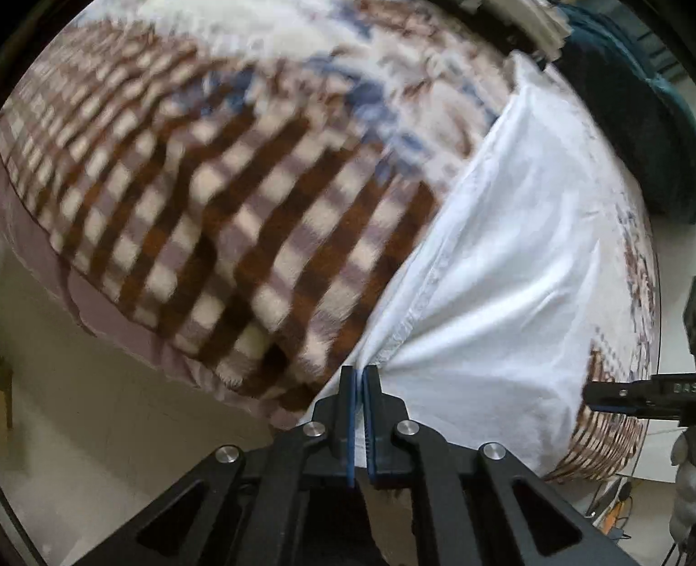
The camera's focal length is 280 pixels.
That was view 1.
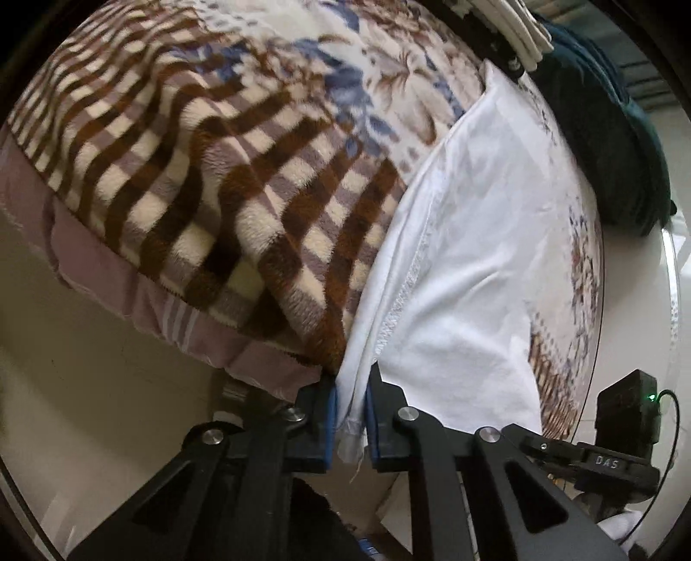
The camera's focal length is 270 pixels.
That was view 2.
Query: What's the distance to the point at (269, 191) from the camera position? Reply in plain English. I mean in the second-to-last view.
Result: Somewhere near 120 mm.
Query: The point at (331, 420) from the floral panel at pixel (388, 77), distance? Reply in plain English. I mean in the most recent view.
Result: I get 253 mm.
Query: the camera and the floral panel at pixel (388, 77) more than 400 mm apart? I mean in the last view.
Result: No.
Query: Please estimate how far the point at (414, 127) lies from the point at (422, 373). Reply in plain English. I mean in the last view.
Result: That's roughly 193 mm.
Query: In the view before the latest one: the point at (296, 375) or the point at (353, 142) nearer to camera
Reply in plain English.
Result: The point at (296, 375) is the nearer one.
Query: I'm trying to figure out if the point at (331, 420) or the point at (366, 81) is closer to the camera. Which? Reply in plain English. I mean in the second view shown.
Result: Going with the point at (331, 420).
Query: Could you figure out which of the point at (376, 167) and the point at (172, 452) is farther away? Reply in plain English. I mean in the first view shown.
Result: The point at (172, 452) is further.
